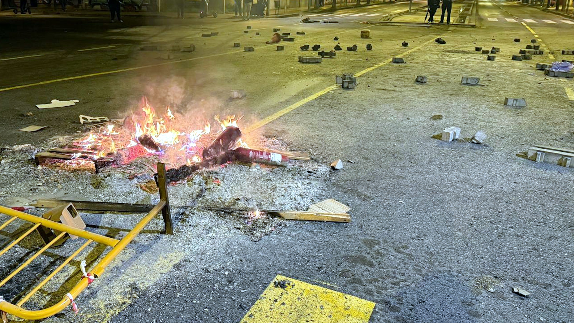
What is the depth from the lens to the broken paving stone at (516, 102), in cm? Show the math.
Opposite edges: (503, 102), (526, 103)
Actual span across the view ≈ 27.8 cm
Apparent span = √((526 − 503)² + (103 − 102)²) = 23 px
Focal length ≈ 440 px
Depth = focal length × actual span / apparent span = 440 × 27.8 / 23 = 531.8 cm
